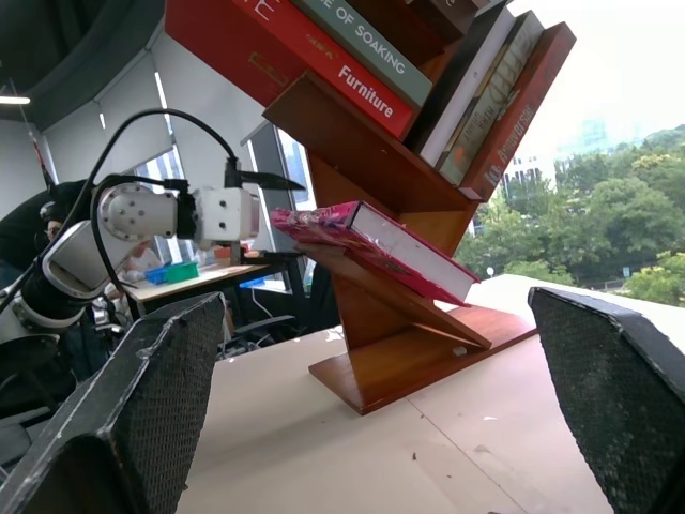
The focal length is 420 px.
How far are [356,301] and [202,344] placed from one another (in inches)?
20.27

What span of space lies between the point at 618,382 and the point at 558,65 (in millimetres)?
506

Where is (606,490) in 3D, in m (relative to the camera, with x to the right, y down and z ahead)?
(0.046, 0.040, 0.072)

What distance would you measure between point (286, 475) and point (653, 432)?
362mm

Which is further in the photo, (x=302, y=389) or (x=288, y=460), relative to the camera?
(x=302, y=389)

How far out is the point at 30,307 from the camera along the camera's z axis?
417mm

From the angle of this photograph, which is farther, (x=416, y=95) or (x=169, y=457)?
(x=416, y=95)

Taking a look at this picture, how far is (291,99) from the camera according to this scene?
1.428 ft

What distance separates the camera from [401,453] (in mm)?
360

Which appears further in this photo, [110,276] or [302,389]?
[302,389]

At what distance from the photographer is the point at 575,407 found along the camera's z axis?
8.2 cm

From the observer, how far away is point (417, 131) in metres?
0.46

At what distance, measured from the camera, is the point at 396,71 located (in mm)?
402

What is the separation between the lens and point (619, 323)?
0.07m

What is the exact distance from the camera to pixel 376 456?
36.5 cm

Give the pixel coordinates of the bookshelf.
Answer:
[396, 353]

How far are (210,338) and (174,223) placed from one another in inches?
14.40

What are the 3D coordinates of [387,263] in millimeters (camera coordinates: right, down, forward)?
(47, 6, 401)

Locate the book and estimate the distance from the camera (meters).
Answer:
(376, 250), 0.365 meters
